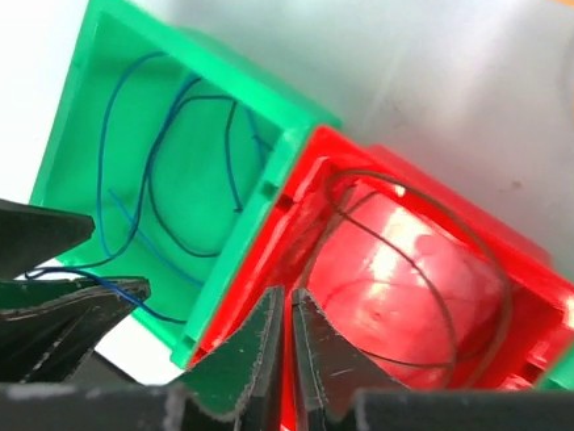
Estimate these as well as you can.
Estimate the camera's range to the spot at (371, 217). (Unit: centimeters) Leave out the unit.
27.2
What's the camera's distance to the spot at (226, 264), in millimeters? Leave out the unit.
229
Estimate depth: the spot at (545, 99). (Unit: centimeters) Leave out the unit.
23.3
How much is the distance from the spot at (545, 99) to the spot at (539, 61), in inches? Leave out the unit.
0.7
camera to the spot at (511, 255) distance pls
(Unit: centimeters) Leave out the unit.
17.7
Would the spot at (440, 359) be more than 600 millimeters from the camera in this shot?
no
